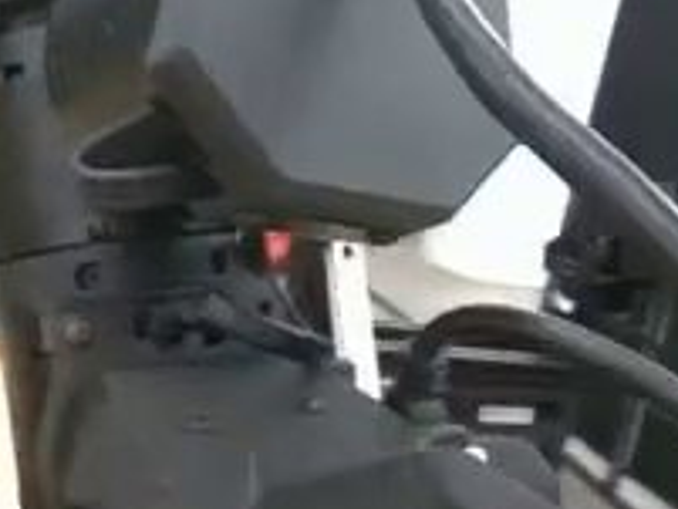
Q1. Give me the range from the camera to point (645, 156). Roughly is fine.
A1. Approximately 286 centimetres.

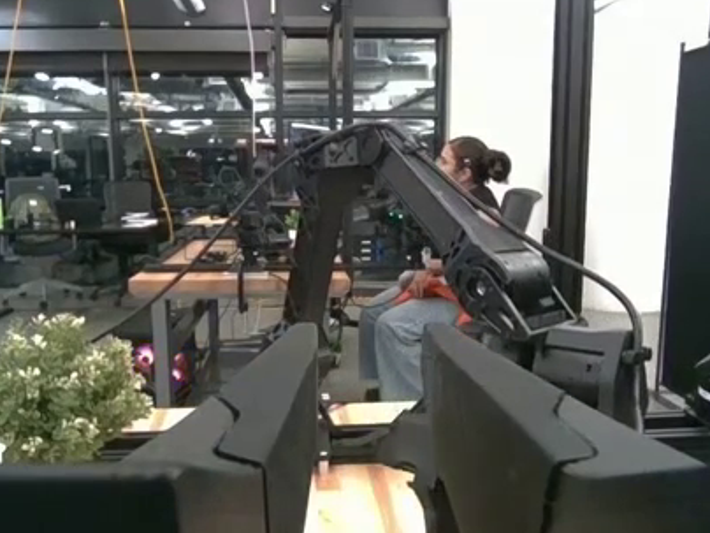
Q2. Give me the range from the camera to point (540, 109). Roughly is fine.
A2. Approximately 380 centimetres.

